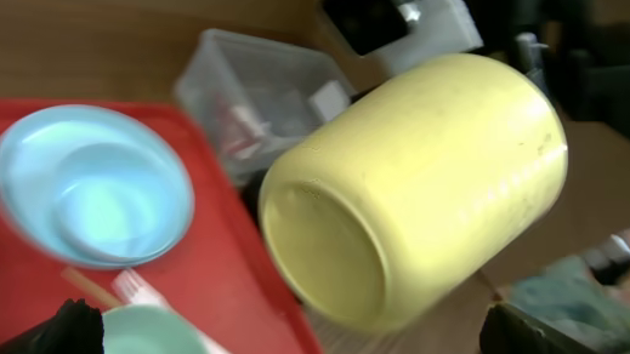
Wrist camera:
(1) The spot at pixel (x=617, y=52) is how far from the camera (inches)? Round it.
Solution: 9 in.
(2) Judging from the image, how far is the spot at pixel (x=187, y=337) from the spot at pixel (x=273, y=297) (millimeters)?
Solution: 155 mm.
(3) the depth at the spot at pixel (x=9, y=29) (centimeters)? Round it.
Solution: 42 cm.
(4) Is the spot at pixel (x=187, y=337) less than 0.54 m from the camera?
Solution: Yes.
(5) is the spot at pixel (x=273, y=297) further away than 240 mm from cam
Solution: Yes.
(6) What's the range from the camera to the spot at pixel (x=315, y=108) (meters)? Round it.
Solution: 0.78 m.
